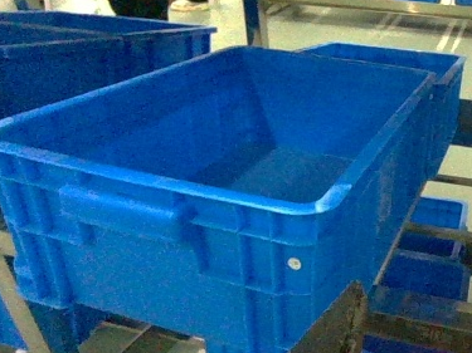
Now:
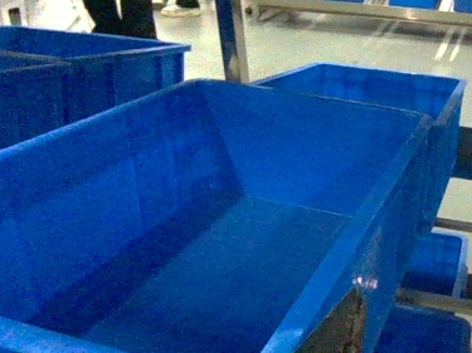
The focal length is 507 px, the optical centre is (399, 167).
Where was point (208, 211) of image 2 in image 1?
[246, 157]
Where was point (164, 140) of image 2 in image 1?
[212, 94]
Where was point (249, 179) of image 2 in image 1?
[280, 132]
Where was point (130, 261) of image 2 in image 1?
hidden
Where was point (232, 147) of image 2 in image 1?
[265, 104]
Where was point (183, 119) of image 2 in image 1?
[226, 78]
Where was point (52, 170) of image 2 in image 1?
[135, 107]
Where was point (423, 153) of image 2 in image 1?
[428, 102]
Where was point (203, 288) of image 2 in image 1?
hidden
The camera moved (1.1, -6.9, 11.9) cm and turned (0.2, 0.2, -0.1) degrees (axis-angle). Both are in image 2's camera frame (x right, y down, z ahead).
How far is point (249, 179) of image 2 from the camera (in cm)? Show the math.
Same point in image 1: (280, 132)
Lens distortion: small
Corrected for the turn = (280, 132) rotated by (-0.2, -0.2, 0.1) degrees = (278, 134)
Disparity in y = 134 - 179 = -45 px
Pixels from centre = 134 - 167 = -33 px
Depth = (focal length * move down - pixels from centre * move ahead) / disparity = (507 * (-6.9) - (-33) * 11.9) / (-45) = (-3498.3 - (-392.7)) / (-45) = -3105.6 / (-45) = 69.0 cm
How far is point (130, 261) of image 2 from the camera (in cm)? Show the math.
Same point in image 1: hidden, so can't triangulate
Depth: about 55.3 cm
